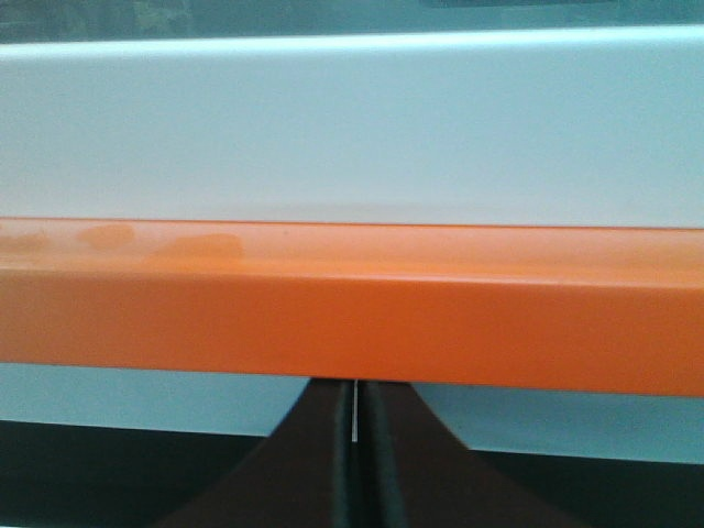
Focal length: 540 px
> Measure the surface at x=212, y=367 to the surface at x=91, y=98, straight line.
approx. 2.3 inches
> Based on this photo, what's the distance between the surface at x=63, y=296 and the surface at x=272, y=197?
approx. 1.7 inches
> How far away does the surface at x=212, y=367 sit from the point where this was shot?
approx. 3.9 inches
